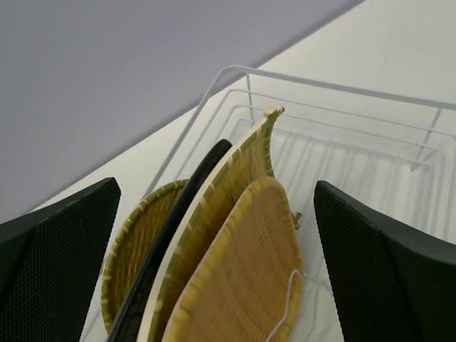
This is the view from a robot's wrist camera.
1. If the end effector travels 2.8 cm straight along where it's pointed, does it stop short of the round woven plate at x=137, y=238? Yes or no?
Yes
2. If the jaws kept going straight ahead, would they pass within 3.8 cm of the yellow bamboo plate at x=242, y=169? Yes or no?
No
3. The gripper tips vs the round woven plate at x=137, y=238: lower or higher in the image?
Higher
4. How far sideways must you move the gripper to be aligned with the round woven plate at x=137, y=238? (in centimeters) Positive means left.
+7.0
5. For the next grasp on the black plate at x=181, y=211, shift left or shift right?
left
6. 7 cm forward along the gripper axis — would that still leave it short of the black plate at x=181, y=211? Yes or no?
No
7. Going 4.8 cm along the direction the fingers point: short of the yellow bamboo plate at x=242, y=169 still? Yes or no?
Yes
